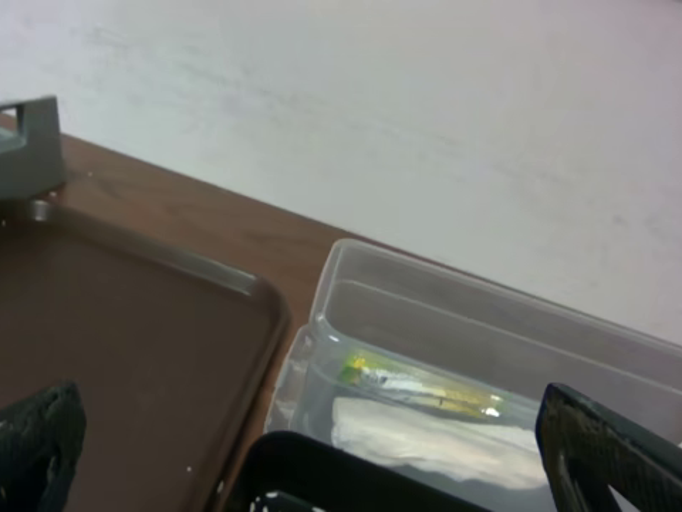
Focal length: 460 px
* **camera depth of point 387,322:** 38.0 cm
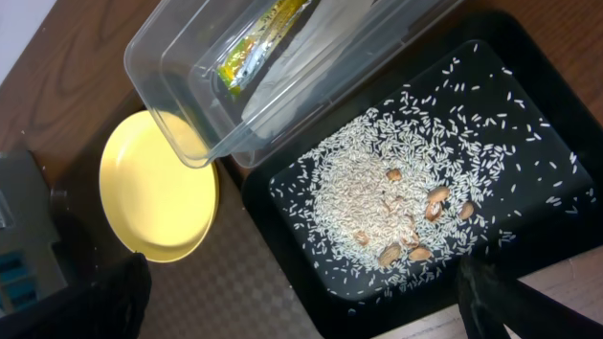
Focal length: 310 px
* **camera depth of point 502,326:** 8.1 cm
